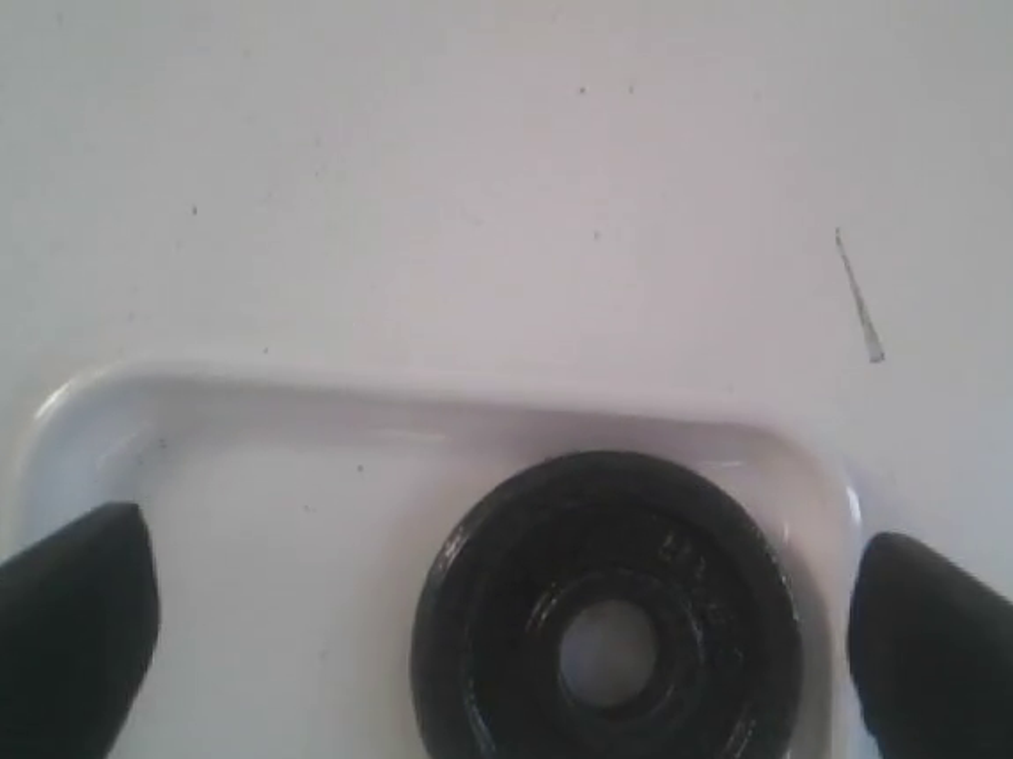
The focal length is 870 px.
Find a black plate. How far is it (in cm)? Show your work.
Location: (490, 681)
Endpoints: (412, 650), (799, 650)
Size in pixels = 799 - 412 = 387 px
Real size ≈ 9.4 cm
Distance from the camera = focal length · real size / size in pixels = 870 · 9.4 / 387 = 21.1 cm
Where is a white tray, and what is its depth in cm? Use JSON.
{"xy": [401, 396], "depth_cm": 22.2}
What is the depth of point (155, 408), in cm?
21.5
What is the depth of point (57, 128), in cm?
22.4
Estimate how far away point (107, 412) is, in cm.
21.3
